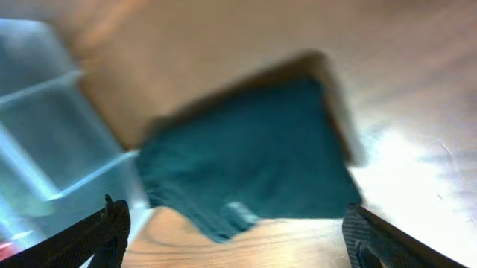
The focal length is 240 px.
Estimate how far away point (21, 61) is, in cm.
22.4
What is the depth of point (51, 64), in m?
0.249
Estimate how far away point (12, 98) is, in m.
0.209
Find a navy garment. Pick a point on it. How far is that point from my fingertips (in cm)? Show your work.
Where the fingertips would meet: pixel (235, 221), depth: about 9.5 cm
Navy garment: pixel (244, 166), depth: about 20.3 cm
Forward = object depth - fingertip depth = 20.3 - 9.5 = 10.8 cm
Right of the fingertips: about 0.7 cm
Down from the fingertips: about -0.7 cm
Straight-line distance = sqrt(forward^2 + right^2 + down^2) = sqrt(10.8^2 + 0.7^2 + (-0.7)^2) = 10.8 cm
